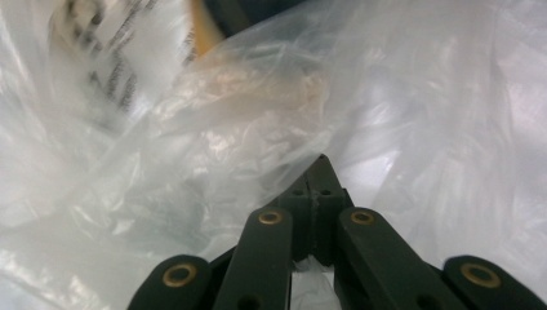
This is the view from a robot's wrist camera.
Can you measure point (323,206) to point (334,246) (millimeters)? around 11 mm
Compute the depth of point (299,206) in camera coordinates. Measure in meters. around 0.079 m
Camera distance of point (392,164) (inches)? around 6.4 in
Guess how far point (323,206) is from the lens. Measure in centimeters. around 7.8 cm
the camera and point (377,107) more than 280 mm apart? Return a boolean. false
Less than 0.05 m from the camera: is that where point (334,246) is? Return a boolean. false
